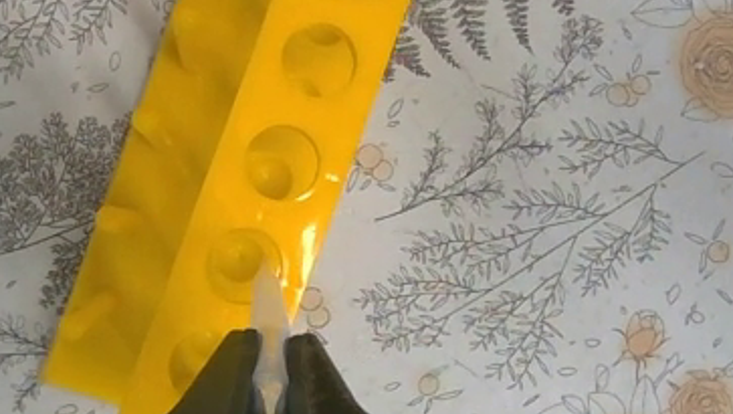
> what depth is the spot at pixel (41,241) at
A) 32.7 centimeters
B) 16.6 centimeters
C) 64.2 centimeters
A)
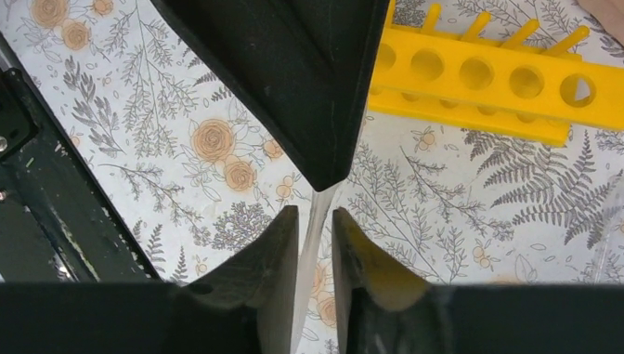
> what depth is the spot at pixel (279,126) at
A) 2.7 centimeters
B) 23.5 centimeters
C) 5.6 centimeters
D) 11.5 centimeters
D)
